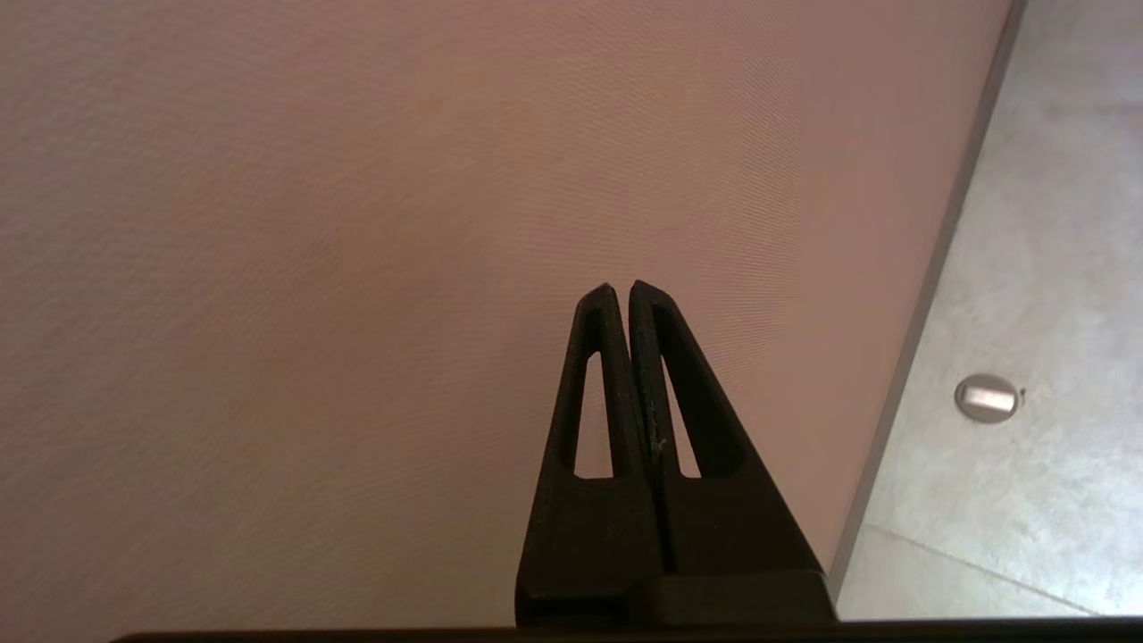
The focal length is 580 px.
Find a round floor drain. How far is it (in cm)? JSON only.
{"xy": [986, 398], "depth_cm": 66.4}
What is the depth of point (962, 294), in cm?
72.3
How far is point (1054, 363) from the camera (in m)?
0.645
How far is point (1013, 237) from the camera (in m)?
0.719
